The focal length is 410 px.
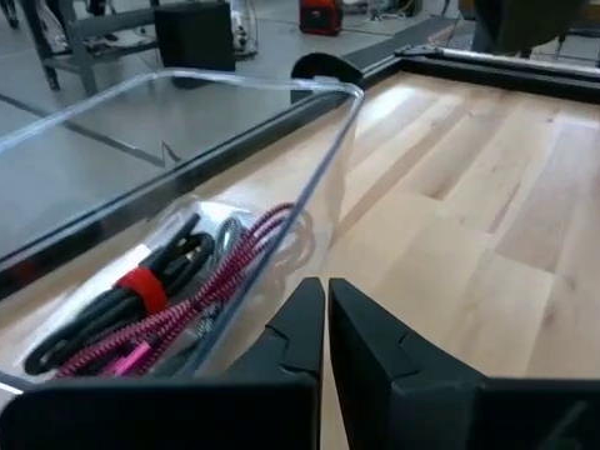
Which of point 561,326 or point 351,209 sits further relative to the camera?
point 351,209

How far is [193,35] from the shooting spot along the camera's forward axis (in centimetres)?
300.5

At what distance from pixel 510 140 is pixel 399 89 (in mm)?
188

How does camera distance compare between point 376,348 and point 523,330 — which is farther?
point 523,330

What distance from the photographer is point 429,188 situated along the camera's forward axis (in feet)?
1.17

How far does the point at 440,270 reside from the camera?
0.27 meters

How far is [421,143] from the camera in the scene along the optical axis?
1.401 ft

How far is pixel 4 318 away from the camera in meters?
0.24

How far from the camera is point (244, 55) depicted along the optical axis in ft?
12.53

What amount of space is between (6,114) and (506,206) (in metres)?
3.30

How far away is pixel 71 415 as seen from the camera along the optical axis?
3.5 centimetres

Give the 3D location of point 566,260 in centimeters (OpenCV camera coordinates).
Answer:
(18.4, 2.5, 27.7)

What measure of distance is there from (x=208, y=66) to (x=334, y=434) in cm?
339.5

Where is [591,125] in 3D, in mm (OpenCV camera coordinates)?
(332, -113, 457)

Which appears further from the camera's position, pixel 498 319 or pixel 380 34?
pixel 380 34

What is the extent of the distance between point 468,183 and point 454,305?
0.15 meters

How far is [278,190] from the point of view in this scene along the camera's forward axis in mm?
351

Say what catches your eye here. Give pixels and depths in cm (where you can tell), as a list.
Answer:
- tabletop (520, 225): 30.9 cm
- transparent bin (320, 164)
- USB-C Cables (164, 306)
- pink braided cable (251, 251)
